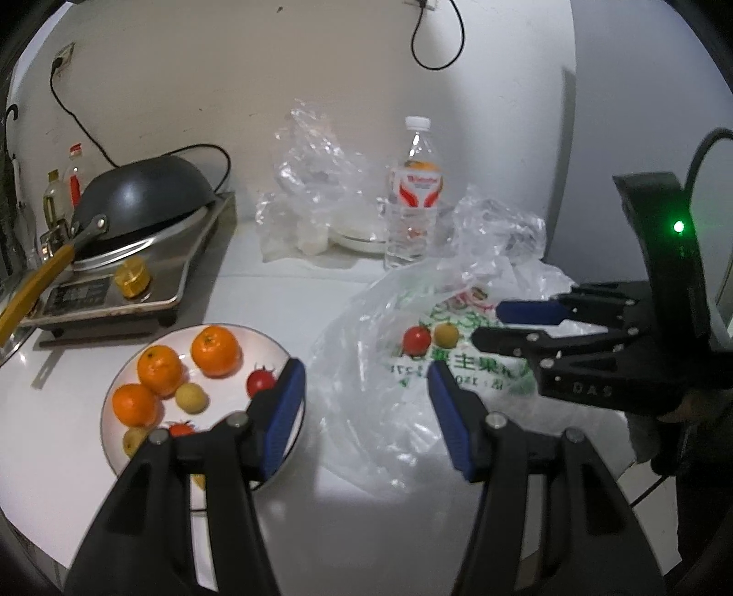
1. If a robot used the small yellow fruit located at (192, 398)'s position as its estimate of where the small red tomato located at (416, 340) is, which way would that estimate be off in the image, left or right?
left
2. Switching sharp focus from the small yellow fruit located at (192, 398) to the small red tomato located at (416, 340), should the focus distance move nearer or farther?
farther
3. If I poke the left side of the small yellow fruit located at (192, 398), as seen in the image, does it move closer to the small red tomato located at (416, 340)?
yes
